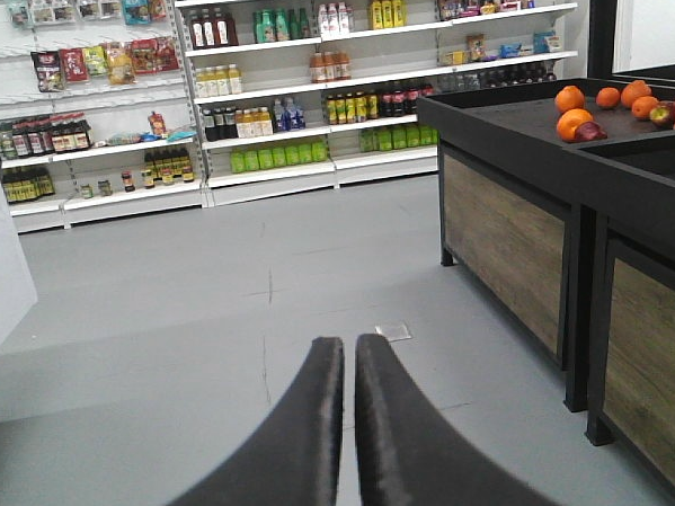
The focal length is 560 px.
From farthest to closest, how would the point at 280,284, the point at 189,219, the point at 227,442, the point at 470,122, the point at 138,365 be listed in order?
the point at 189,219 → the point at 280,284 → the point at 138,365 → the point at 470,122 → the point at 227,442

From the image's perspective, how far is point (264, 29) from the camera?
145.79 inches

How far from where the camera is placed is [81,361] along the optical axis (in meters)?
2.129

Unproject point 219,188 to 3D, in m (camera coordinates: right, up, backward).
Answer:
(-0.831, 0.451, -3.920)

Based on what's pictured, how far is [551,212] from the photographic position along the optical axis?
143.5cm

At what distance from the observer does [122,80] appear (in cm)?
391.3

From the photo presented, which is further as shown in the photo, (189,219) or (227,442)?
(189,219)

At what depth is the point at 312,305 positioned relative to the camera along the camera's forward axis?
2341 mm

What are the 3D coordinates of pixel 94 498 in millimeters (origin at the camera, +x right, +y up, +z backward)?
(-620, -626, -1461)

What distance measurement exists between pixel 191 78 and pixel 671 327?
363.9 cm

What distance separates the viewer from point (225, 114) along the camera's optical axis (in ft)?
12.864

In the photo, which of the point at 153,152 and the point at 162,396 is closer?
the point at 162,396

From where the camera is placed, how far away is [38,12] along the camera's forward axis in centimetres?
372.1

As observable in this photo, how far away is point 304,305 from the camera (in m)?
2.349

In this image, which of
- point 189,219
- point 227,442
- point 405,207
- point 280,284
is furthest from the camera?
point 189,219

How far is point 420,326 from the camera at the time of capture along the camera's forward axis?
207.3 cm

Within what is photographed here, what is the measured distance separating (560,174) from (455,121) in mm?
683

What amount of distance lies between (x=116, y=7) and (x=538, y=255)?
11.282 feet

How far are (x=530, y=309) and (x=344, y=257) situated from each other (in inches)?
48.33

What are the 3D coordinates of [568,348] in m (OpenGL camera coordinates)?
(0.614, -0.255, -1.496)

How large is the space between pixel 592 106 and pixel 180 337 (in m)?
1.795

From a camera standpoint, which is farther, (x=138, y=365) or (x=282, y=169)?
(x=282, y=169)

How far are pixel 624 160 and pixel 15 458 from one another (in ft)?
5.889
